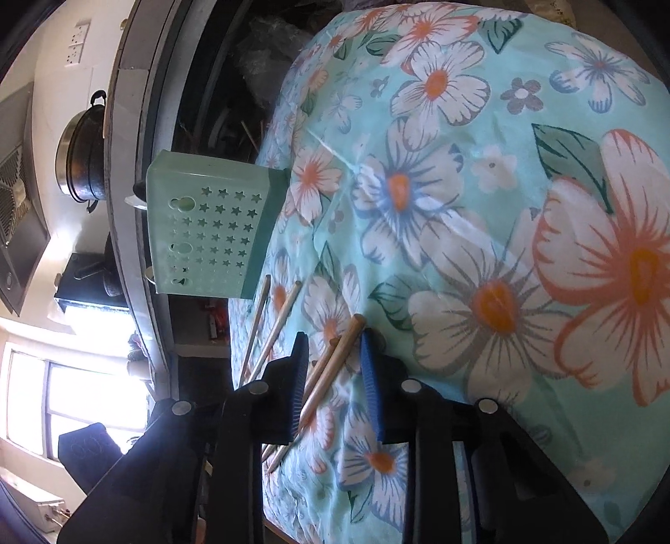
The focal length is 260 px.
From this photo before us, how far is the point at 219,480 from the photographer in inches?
1.68

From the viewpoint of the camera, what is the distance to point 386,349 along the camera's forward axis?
0.103 m

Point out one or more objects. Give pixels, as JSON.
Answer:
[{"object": "pot", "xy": [82, 154]}]

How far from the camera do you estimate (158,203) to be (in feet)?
0.648

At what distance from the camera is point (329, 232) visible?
0.151 metres

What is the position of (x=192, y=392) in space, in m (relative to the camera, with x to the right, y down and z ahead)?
(-0.732, 0.611, 1.111)

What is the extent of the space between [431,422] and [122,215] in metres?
0.538

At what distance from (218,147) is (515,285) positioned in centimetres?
86.5

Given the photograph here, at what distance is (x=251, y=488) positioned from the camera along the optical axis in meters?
0.043

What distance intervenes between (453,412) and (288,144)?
279 mm

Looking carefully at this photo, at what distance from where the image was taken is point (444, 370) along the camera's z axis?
0.262 ft

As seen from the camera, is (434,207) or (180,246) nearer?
(434,207)

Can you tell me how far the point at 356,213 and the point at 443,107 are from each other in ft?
0.229

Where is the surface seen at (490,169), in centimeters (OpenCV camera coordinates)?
(5.4, -3.7, 7.0)

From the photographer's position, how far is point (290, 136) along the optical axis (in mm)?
246

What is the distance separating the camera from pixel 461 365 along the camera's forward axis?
75 mm

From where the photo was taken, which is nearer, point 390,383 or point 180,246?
point 390,383

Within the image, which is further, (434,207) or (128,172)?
(128,172)
